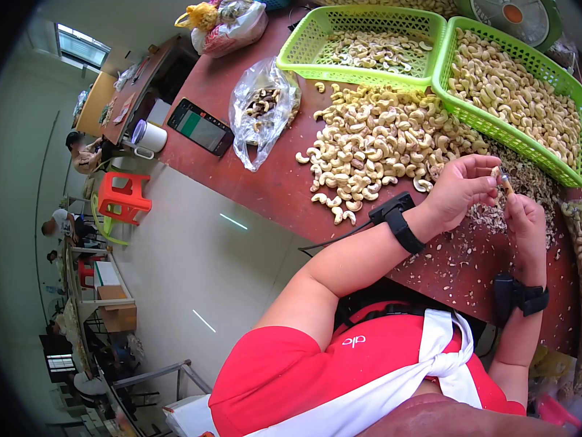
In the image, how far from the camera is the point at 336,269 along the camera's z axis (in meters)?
0.296

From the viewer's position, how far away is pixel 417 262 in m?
0.297

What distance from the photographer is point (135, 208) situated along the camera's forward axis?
148.5 centimetres

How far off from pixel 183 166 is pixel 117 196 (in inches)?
48.74

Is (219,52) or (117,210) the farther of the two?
(117,210)

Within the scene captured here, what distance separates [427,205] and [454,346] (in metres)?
0.186

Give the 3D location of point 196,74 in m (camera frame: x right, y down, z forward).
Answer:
(-0.385, -0.564, 0.694)

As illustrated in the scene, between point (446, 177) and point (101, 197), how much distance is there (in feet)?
6.313

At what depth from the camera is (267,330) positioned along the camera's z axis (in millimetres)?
208

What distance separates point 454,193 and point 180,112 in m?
0.533

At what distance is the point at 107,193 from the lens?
1256 mm

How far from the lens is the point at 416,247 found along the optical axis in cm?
25.0

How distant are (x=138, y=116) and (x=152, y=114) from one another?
33.9 centimetres

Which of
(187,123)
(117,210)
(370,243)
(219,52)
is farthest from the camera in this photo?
(117,210)

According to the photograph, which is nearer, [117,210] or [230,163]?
[230,163]

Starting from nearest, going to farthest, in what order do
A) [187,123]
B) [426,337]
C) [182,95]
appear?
[426,337], [187,123], [182,95]

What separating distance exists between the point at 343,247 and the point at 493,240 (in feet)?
0.807

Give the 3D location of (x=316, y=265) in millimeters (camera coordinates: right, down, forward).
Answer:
(36, 67, 316)

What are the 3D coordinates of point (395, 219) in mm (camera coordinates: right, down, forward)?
(130, 1, 258)

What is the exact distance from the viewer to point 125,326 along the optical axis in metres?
1.414

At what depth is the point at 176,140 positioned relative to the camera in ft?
2.113

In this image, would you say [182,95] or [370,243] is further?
[182,95]

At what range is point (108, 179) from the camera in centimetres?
132.0
